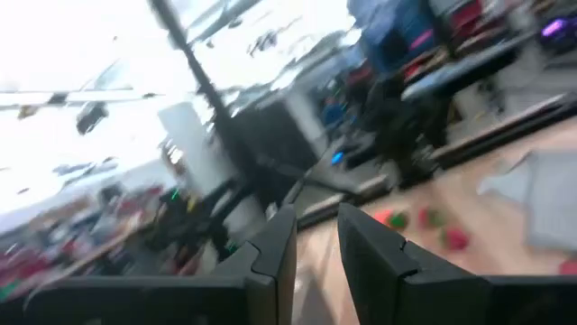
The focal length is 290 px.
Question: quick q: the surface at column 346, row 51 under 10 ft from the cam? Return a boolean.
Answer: False

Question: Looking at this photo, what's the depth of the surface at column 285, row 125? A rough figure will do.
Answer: 13 ft

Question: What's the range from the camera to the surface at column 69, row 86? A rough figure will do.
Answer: 12 ft

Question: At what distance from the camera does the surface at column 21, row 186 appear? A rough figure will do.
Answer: 11 ft

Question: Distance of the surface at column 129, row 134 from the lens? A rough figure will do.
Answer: 13 ft

